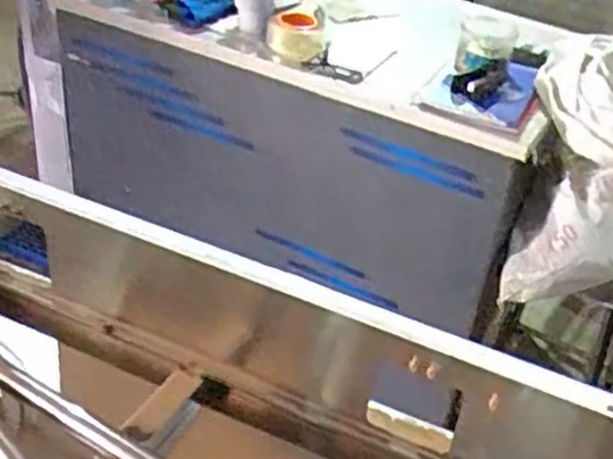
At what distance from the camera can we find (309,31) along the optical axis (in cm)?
157.9

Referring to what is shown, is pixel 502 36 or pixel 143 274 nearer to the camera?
pixel 143 274

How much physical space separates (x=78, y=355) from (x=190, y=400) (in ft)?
0.58

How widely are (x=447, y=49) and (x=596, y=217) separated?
0.45 m

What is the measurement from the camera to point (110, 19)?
5.764 feet

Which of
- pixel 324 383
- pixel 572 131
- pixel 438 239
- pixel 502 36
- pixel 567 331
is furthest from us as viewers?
pixel 567 331

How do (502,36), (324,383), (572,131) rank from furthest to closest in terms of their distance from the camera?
(502,36)
(572,131)
(324,383)

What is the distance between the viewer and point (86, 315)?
1.04 meters

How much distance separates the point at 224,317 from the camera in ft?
3.18

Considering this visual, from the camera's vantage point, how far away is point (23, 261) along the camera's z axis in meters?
1.04

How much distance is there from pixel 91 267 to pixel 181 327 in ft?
0.43

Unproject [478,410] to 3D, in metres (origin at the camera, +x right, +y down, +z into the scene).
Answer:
(0.206, 0.217, 0.951)

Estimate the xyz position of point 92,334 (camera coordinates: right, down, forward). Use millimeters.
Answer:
(-279, 137, 1055)

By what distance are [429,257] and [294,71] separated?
0.55 metres

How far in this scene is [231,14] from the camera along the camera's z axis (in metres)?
1.62

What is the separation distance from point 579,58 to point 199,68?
0.76 m

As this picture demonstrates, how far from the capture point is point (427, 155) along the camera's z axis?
157.3cm

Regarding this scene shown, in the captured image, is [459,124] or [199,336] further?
[459,124]

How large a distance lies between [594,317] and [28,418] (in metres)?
1.90

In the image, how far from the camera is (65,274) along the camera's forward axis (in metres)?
1.01

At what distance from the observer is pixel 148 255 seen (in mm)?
928

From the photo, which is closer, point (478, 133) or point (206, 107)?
point (478, 133)

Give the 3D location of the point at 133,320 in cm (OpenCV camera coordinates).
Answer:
(-21.9, 11.6, 102.1)
